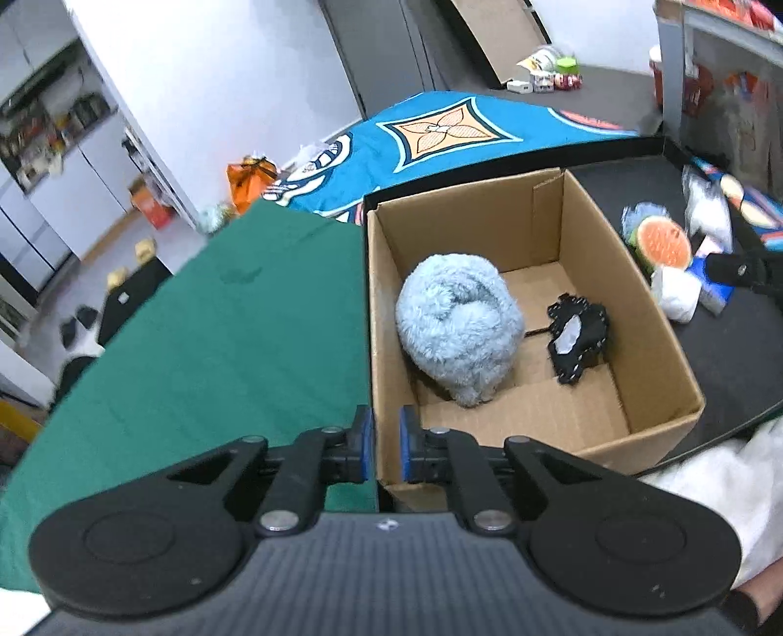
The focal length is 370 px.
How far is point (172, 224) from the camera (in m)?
1.68
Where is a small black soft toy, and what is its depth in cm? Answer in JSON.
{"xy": [580, 323], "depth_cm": 22.4}
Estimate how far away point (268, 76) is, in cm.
118.6
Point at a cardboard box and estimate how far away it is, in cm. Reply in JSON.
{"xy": [542, 230], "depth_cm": 27.3}
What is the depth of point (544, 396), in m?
0.23
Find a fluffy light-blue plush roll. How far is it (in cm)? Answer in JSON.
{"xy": [460, 325], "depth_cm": 21.2}
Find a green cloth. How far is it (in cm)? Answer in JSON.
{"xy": [254, 341], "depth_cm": 37.0}
